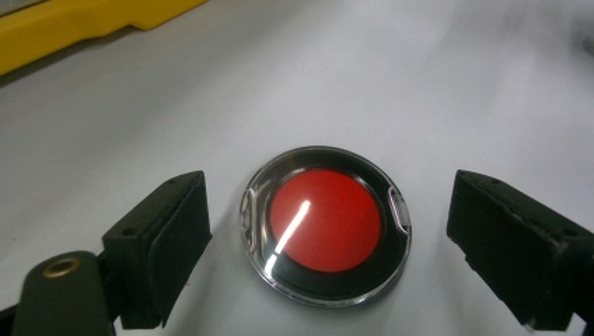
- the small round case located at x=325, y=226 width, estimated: 6.3 cm
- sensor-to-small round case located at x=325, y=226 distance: 11.1 cm
